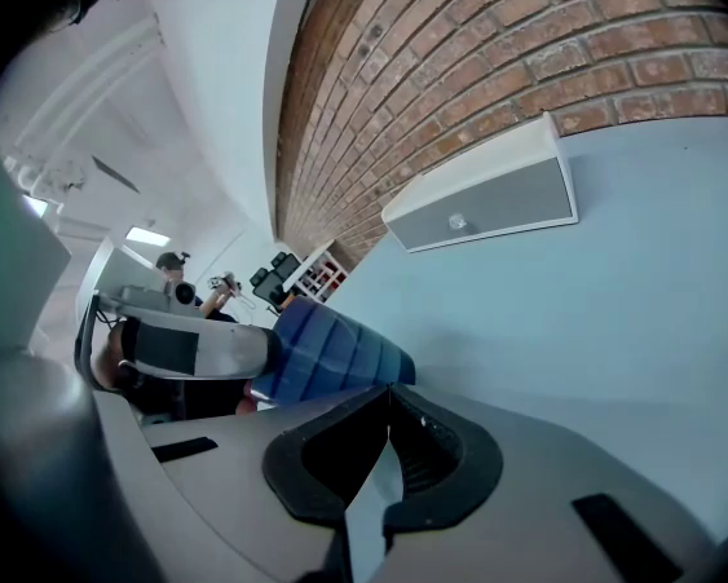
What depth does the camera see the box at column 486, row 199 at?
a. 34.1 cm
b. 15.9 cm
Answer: b. 15.9 cm
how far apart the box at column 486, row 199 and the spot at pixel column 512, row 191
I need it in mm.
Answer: 27 mm.
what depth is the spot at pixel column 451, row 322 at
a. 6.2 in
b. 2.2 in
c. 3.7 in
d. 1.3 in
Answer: a. 6.2 in
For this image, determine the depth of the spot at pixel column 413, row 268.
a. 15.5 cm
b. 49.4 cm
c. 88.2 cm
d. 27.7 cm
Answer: d. 27.7 cm
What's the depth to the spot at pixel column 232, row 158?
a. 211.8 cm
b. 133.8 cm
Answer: b. 133.8 cm
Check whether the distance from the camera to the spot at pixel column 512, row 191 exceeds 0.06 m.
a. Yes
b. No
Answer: a. Yes
